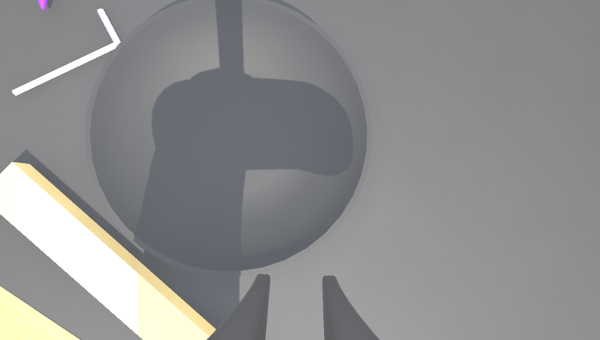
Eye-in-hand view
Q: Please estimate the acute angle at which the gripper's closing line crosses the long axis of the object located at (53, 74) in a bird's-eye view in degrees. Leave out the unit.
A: 30
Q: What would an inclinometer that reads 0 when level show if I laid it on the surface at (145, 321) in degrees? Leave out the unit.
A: 0
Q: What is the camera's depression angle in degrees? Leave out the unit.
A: 84
